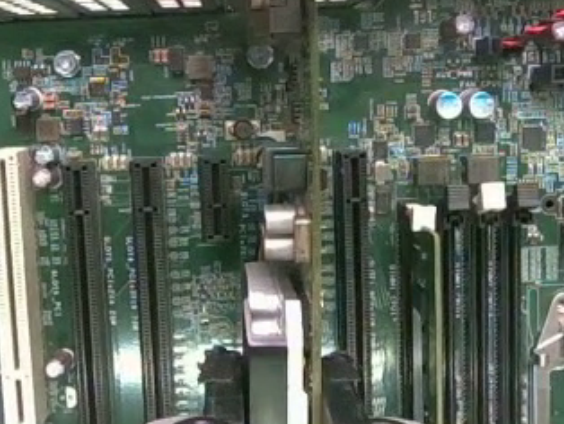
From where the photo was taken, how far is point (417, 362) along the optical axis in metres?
0.229

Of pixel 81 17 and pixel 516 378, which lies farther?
pixel 516 378

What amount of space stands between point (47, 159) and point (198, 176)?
0.045 metres

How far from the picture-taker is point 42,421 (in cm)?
21.8

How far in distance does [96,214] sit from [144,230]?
0.61 inches

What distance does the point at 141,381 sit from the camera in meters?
0.225

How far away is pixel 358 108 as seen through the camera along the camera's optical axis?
8.53 inches

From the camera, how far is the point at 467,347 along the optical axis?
231 mm

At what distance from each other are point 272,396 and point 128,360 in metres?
0.101

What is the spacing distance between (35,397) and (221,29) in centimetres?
12.4

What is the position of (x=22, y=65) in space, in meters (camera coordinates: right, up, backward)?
(-0.079, 0.044, -0.207)

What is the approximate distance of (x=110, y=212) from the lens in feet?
0.709

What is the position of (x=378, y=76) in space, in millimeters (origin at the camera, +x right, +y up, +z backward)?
(29, 42, -215)

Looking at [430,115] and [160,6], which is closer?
[160,6]

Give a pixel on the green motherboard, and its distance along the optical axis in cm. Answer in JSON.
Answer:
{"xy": [528, 117], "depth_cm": 22.1}

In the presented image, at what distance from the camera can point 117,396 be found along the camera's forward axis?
0.226m

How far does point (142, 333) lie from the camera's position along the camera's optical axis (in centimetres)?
22.3

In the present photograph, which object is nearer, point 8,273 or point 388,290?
point 8,273

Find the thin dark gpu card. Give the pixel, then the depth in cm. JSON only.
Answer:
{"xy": [275, 371], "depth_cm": 13.4}
